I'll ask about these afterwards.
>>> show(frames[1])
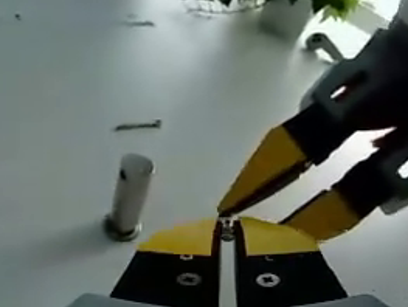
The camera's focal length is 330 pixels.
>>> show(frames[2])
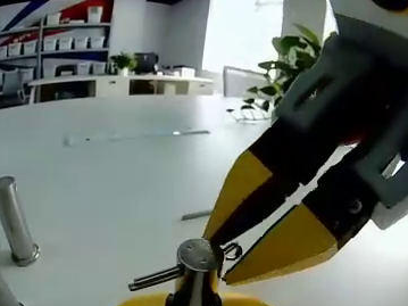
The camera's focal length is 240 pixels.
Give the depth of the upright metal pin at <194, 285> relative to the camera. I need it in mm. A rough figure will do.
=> 88mm
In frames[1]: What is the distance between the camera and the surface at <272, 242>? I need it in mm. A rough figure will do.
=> 96mm
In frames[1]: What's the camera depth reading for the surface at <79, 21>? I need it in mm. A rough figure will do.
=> 465mm
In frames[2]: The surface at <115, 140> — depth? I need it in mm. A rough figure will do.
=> 409mm
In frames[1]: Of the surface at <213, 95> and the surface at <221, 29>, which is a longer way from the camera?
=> The surface at <221, 29>
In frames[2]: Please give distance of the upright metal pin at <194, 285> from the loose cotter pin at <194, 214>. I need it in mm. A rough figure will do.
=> 136mm
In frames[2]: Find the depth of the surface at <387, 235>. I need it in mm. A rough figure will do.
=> 225mm
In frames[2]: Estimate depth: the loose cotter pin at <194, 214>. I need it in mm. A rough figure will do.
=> 223mm
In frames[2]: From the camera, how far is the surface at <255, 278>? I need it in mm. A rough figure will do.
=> 82mm
